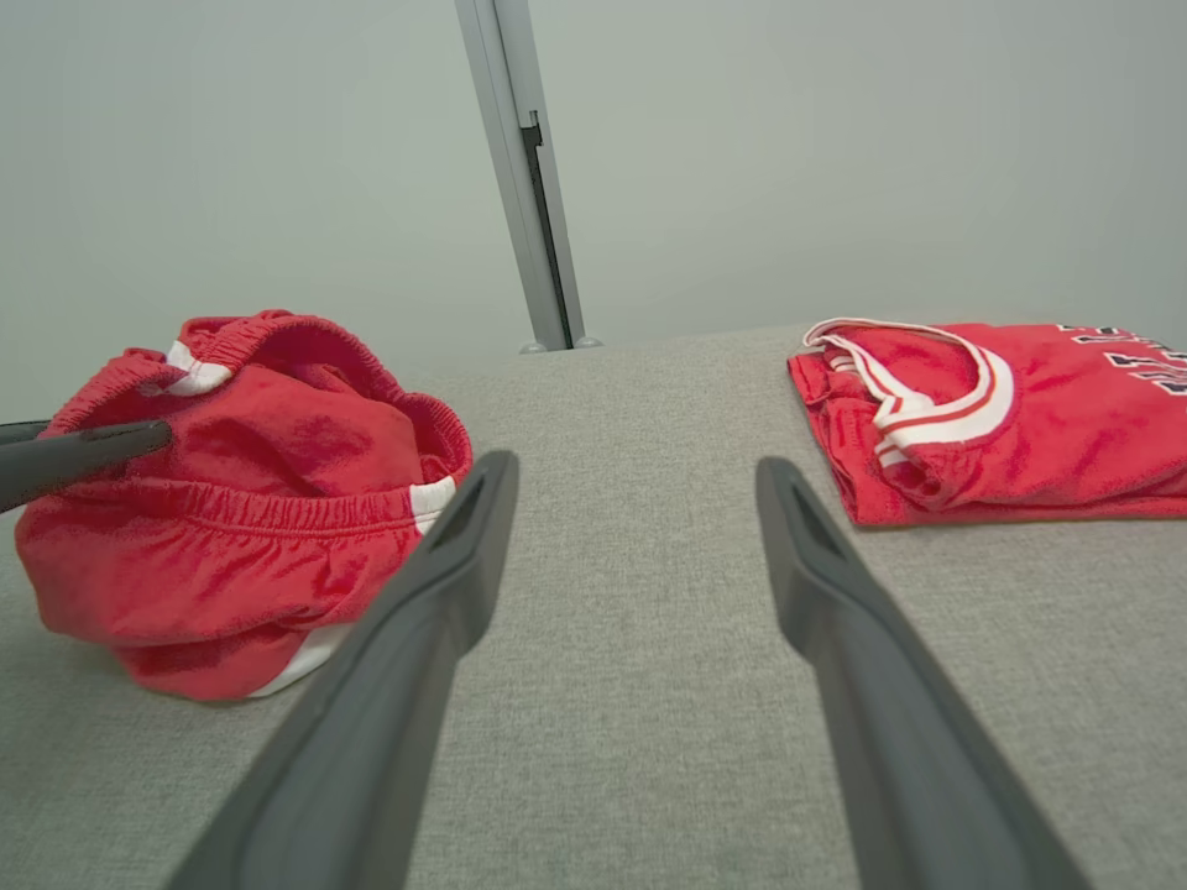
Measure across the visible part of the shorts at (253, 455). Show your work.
Actual size ≈ 15.0 cm
Opposite edges: (108, 648), (347, 331)
Apparent size = √((347 − 108)² + (648 − 331)²) = 397 px
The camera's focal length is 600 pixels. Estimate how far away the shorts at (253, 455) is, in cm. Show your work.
Distance from the camera = focal length × actual size / apparent size = 600 × 15.0 / 397 = 22.7 cm
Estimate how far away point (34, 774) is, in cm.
20.2
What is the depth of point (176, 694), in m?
0.22
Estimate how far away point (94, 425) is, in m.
0.21
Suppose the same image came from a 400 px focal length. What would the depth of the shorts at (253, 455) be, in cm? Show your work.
Distance from the camera = focal length × actual size / apparent size = 400 × 15.0 / 397 = 15.1 cm
